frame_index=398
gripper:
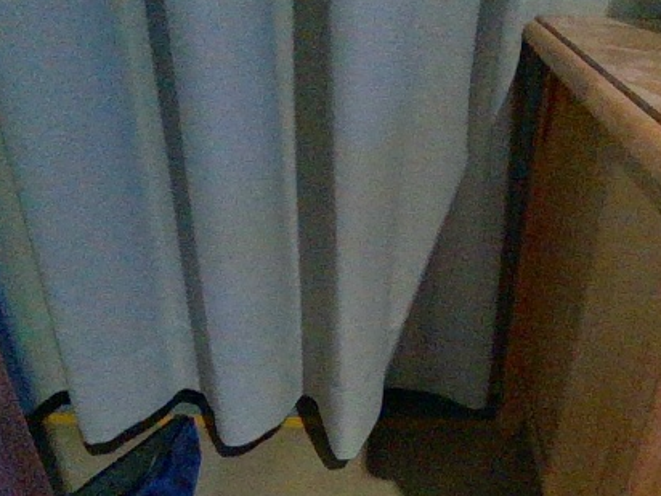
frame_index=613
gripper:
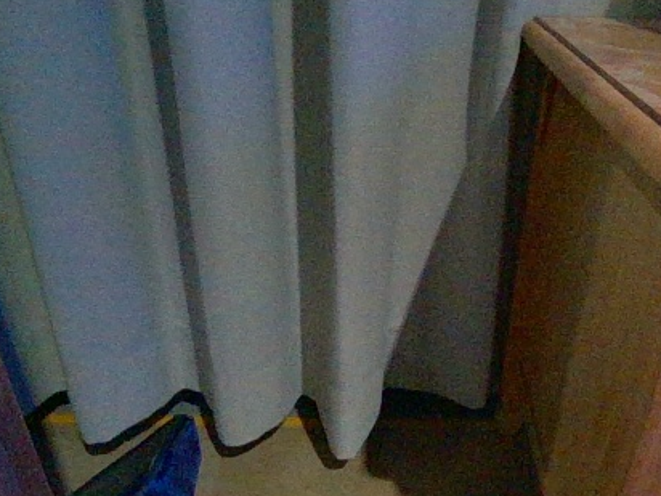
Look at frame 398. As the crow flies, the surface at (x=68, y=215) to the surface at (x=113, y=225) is 1.8 inches.
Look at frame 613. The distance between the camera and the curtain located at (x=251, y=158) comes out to 24.1 inches.
